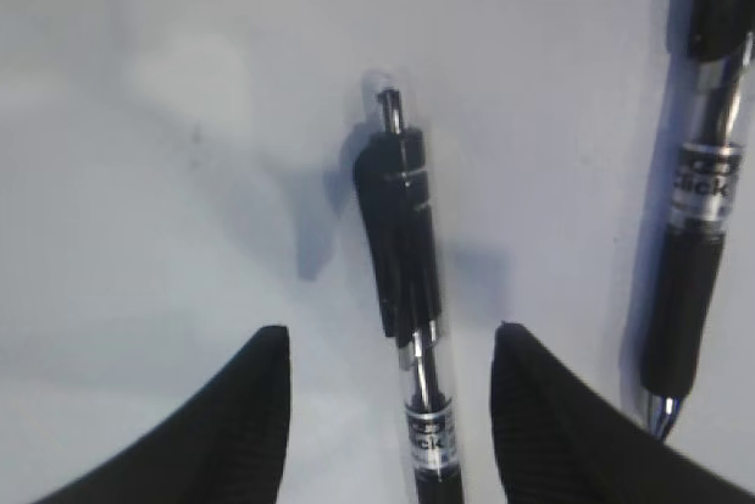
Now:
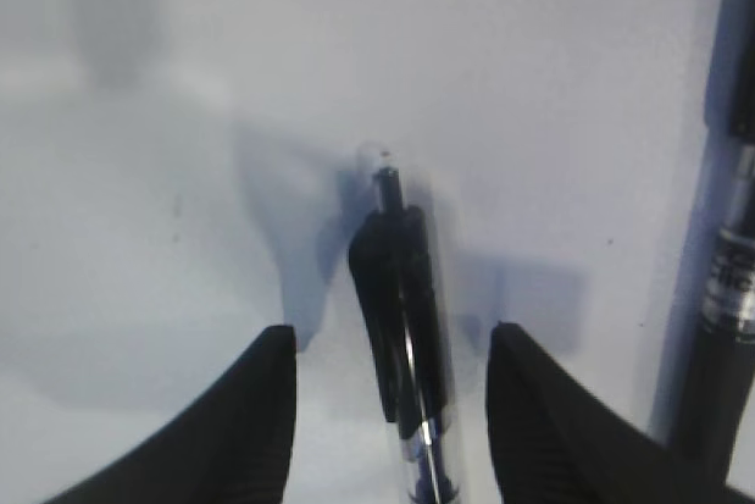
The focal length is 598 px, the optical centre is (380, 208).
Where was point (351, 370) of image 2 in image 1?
[354, 289]
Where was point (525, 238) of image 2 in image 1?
[511, 158]
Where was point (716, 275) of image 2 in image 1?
[679, 184]
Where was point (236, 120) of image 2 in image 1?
[252, 48]
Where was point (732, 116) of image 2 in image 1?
[690, 39]
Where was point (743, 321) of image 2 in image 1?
[704, 222]
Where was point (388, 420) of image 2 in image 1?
[387, 334]
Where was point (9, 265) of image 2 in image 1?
[34, 191]
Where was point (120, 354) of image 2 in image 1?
[136, 278]
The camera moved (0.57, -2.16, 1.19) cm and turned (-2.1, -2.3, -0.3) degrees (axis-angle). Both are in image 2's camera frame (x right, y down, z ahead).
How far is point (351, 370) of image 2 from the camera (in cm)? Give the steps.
Match in image 1: (354, 289)
Lens distortion: small
Without the rotation = (354, 289) rotated by (2.1, 2.3, 0.3) degrees = (378, 267)
Parallax in y = 267 - 370 = -103 px
Pixels from centre = 267 - 208 = 59 px
Depth = (focal length * move down - pixels from centre * move ahead) / parallax = (598 * (-2.16) - 59 * 1.19) / (-103) = (-1291.68 - 70.21) / (-103) = -1361.89 / (-103) = 13.2 cm
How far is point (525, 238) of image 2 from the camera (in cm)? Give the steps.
Match in image 1: (511, 158)
Lens distortion: small
Without the rotation = (511, 158) rotated by (2.1, 2.3, 0.3) degrees = (537, 136)
Parallax in y = 136 - 238 = -102 px
Pixels from centre = 136 - 208 = -72 px
Depth = (focal length * move down - pixels from centre * move ahead) / parallax = (598 * (-2.16) - (-72) * 1.19) / (-102) = (-1291.68 - (-85.68)) / (-102) = -1206 / (-102) = 11.8 cm
